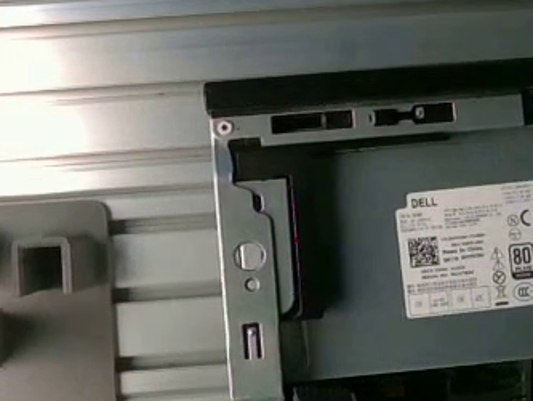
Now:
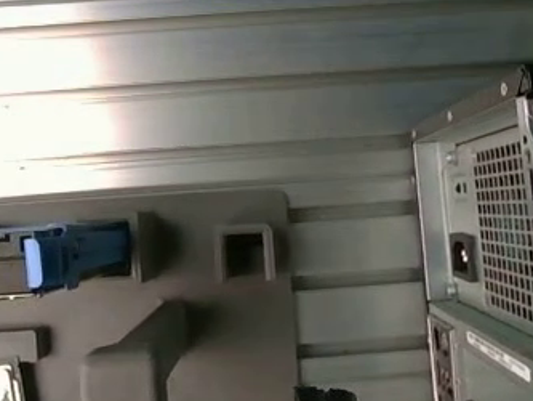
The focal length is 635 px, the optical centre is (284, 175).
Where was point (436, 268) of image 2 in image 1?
hidden
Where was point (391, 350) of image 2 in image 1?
[214, 363]
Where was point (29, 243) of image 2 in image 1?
out of view
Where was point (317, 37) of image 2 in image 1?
[145, 48]
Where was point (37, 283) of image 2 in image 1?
out of view
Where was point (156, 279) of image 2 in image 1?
out of view
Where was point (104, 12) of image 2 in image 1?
out of view
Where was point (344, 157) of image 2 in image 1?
[170, 169]
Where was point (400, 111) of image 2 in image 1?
hidden
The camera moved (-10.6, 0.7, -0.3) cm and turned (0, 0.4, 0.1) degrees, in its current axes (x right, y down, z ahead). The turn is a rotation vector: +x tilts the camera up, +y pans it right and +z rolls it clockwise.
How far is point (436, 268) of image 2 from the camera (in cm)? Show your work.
Match in image 1: hidden, so can't triangulate
Depth by eye ≈ 36.4 cm
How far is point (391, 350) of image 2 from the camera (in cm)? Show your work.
Match in image 1: (214, 363)
Lens distortion: small
With the camera's turn undone = (214, 363) rotated by (0, -0.4, -0.1) degrees = (210, 363)
Parallax in x = 210 − 391 = -181 px
Pixels from centre = 210 − 284 = -74 px
Depth = (focal length × move right − pixels from centre × move ahead) ÷ parallax = (635 × (-10.6) − (-74) × (-0.3)) ÷ (-181) = (-6731 − 22.2) ÷ (-181) = -6753.2 ÷ (-181) = 37.3 cm
